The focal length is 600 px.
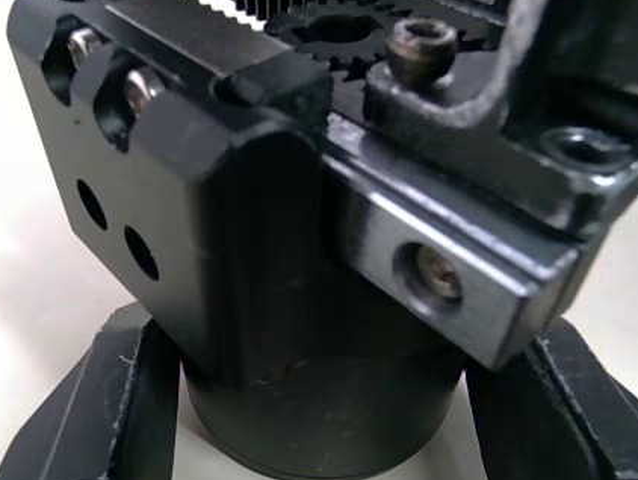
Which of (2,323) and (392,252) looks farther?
(2,323)

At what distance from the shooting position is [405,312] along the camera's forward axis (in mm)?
63

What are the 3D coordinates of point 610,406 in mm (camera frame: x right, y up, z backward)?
(31, -18, -65)

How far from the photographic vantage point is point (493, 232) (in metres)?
0.05

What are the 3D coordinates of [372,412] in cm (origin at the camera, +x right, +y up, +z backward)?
(0.7, -2.3, -7.9)

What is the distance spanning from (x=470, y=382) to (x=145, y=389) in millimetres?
46

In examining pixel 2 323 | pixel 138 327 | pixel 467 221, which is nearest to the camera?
pixel 467 221

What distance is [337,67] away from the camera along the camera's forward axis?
6.3cm

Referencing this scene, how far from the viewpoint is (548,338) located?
0.07 metres

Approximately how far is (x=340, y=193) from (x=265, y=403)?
0.04 meters

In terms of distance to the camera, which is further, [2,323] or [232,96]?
[2,323]

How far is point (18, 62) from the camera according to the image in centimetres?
6.6

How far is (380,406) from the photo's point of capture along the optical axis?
0.257 feet

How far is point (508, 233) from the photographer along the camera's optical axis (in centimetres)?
5.5

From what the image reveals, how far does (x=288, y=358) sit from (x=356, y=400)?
0.69 inches

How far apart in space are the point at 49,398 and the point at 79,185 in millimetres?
24

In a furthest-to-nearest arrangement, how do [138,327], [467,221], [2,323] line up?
[2,323] > [138,327] > [467,221]

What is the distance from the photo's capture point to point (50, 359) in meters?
0.10

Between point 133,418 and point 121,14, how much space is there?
0.04 meters

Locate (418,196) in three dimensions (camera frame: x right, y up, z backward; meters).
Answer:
(0.008, 0.004, -0.051)

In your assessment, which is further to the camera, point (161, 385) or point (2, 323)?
point (2, 323)

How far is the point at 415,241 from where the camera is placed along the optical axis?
0.168ft
